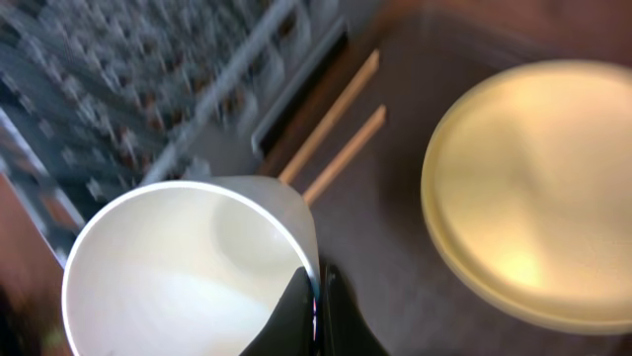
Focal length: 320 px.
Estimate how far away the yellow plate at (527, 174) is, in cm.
23.9
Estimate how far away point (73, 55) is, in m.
0.453
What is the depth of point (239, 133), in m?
0.284
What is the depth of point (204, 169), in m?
0.279
